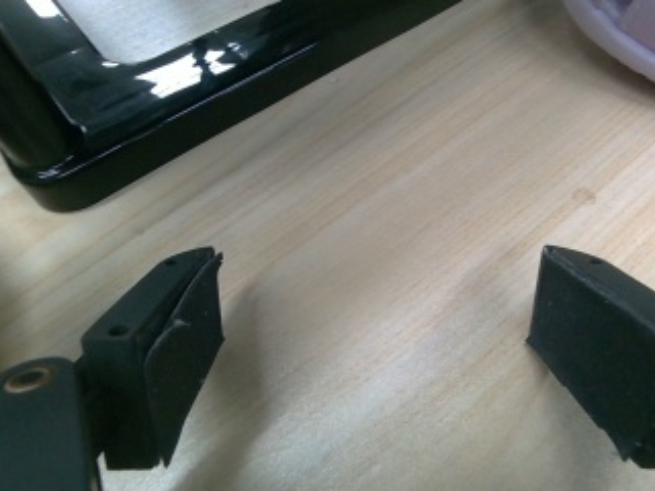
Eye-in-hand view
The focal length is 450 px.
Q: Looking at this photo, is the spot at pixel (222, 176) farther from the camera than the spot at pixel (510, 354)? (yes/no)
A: Yes
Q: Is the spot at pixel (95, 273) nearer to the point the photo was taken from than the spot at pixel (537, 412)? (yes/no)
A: No
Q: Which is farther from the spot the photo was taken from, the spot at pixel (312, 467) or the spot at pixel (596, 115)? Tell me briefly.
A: The spot at pixel (596, 115) is the farther one.
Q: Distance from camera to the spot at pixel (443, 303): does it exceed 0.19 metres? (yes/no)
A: No
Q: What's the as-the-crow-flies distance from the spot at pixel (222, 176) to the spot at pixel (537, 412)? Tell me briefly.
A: My estimate is 0.100 metres.
